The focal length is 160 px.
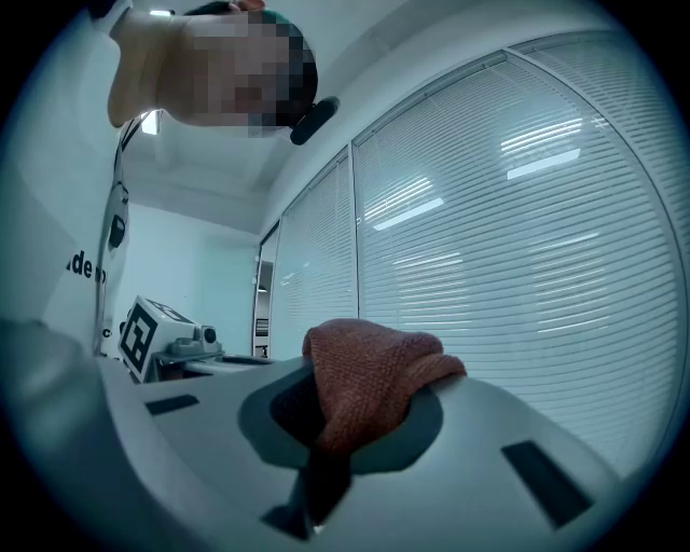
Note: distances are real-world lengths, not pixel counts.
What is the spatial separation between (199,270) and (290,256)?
1.464 m

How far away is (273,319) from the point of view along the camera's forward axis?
1304mm

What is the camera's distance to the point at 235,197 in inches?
77.93

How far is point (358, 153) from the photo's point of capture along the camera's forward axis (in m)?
0.792

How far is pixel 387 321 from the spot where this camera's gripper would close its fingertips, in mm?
483

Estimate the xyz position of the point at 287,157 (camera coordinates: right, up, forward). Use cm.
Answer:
(-77.7, 152.7, 180.2)

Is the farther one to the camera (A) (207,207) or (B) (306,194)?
(A) (207,207)

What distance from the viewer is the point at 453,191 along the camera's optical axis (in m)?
0.423

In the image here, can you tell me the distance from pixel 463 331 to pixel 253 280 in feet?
7.566

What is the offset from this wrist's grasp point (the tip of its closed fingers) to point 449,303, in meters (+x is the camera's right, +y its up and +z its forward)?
(0.296, -0.030, 0.305)

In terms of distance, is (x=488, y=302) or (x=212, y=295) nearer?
(x=488, y=302)

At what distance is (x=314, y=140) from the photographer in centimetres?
124.0

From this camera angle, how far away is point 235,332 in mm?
1809

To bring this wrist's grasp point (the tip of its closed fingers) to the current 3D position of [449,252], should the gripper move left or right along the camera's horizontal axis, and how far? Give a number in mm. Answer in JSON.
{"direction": "right", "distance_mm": 306}

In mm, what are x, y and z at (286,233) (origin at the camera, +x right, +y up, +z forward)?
(-532, 359, 1363)

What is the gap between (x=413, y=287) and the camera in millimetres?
500

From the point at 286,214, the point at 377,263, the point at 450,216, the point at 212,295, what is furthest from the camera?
the point at 212,295

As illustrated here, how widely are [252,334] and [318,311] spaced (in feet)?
5.474

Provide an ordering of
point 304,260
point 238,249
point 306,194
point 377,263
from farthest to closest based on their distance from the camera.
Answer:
point 238,249 → point 306,194 → point 304,260 → point 377,263

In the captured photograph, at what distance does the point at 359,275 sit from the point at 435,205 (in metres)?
0.383

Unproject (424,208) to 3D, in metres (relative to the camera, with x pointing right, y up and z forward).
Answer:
(0.263, 0.222, 0.498)

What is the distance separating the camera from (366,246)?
66.5 centimetres

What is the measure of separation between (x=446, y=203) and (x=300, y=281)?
908 mm

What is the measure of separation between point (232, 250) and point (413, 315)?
229.4 centimetres

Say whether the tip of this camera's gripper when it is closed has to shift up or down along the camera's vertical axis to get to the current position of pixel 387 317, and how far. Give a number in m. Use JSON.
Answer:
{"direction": "down", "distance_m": 0.100}

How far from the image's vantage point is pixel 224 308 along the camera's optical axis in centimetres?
177.1

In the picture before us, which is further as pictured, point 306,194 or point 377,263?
point 306,194
